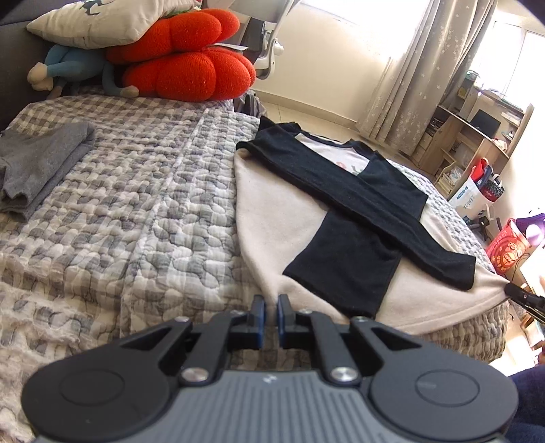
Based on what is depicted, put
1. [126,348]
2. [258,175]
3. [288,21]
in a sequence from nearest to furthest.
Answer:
[126,348] < [258,175] < [288,21]

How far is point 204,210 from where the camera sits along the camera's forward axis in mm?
252

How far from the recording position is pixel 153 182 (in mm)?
277

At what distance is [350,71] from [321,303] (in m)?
2.475

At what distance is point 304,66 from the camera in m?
1.907

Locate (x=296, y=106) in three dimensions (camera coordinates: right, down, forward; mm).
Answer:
(262, -1261, 2161)

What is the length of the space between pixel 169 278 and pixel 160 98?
1.604 feet

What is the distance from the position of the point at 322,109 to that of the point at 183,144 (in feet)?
7.325

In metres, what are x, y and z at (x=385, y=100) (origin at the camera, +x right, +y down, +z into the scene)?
(1.048, -1.253, 1.858)

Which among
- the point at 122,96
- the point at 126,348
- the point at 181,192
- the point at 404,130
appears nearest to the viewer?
the point at 126,348

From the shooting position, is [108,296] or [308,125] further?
[308,125]

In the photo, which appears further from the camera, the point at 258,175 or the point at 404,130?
the point at 404,130

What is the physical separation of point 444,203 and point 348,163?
30.4 centimetres

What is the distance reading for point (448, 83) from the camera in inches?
64.85

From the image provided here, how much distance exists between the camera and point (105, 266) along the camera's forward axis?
181 mm

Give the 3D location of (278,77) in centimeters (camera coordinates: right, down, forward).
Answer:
(8.9, -148.8, 198.4)

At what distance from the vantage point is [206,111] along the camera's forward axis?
1.498ft

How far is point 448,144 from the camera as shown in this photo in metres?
1.984

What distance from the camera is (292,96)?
2124 mm

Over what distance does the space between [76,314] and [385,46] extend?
2736 mm

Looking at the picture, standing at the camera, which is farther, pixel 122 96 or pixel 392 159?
pixel 392 159

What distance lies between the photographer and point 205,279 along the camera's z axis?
0.626ft

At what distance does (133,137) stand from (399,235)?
42.7cm
